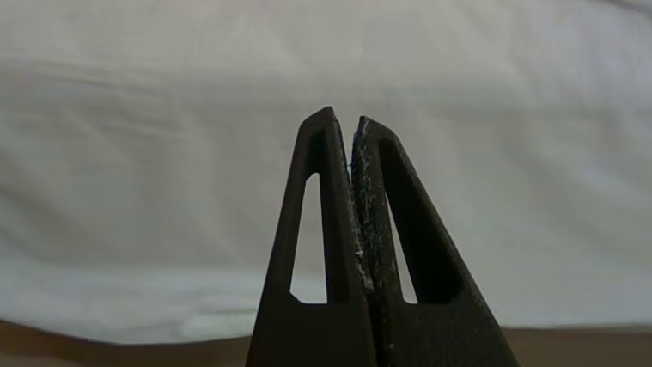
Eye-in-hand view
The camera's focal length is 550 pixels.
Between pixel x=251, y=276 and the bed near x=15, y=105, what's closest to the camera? the bed near x=15, y=105
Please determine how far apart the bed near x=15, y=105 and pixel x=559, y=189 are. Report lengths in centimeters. They're about 40.6 centimeters apart.
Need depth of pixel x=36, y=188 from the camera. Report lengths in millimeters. Around 440 millimeters.
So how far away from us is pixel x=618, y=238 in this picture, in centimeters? Its depth is about 44.8 centimeters.
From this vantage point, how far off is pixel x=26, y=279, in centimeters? It's 51.3 centimeters away.
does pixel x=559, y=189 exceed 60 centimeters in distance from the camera no
